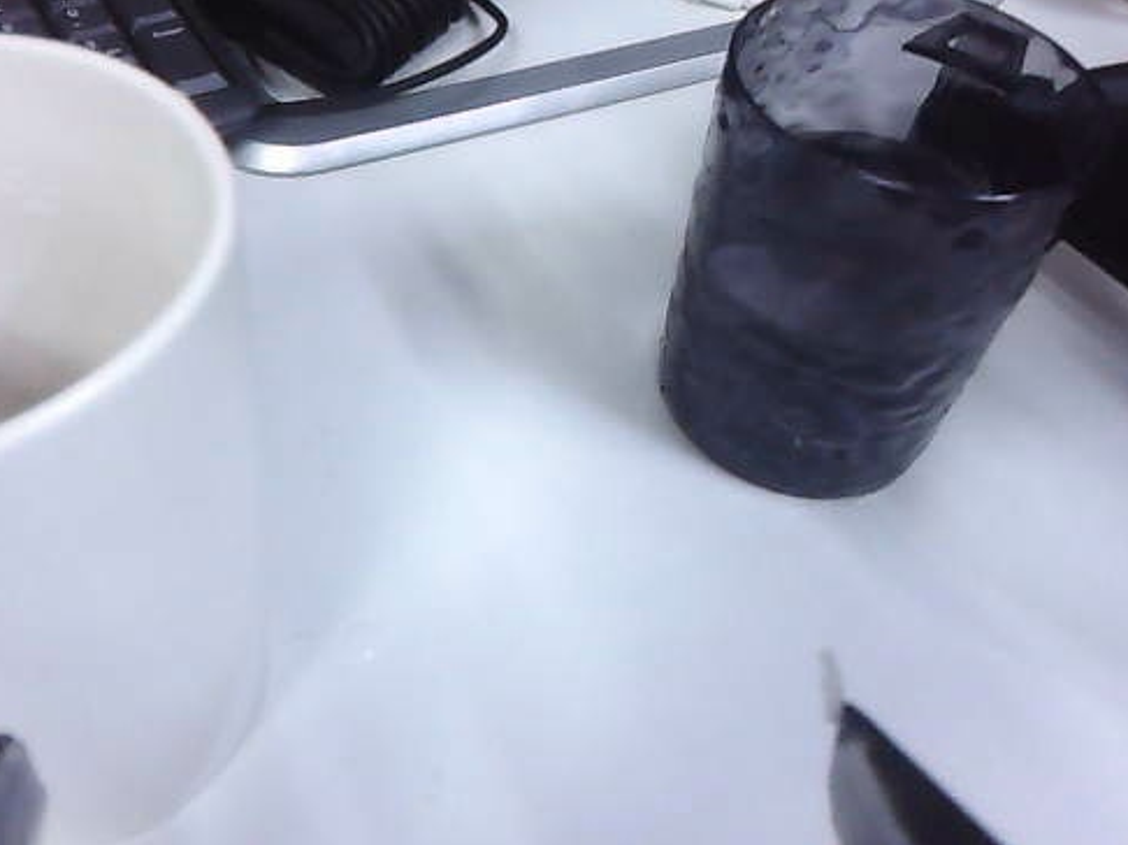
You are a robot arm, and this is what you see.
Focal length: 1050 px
greater camera distance (the black cup at (906, 142), the white cup at (12, 493))	the black cup
object width the black cup at (906, 142)	67 mm
the black cup at (906, 142) maximum length	116 mm
point-to-point distance the white cup at (12, 493)–the black cup at (906, 142)	195 mm
